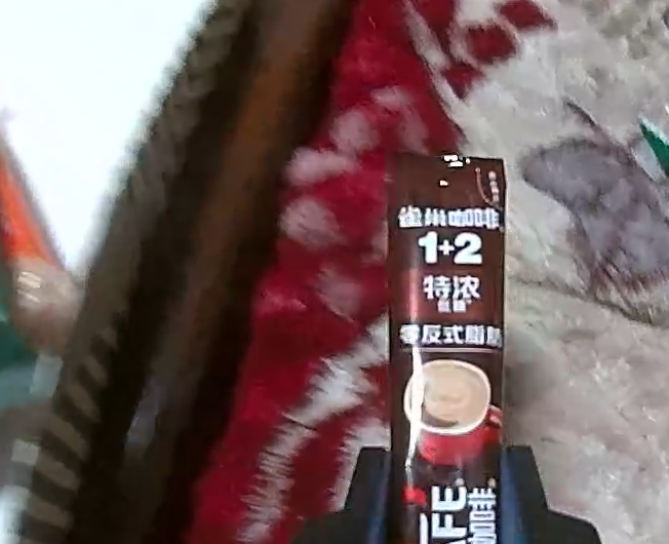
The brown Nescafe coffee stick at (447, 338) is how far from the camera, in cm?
12.0 centimetres
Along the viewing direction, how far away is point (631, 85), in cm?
26.8 centimetres
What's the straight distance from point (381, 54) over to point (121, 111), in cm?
11.8 centimetres
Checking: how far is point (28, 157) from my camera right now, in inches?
8.2 inches
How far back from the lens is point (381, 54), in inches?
10.7 inches
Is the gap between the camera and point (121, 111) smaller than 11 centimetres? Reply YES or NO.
NO
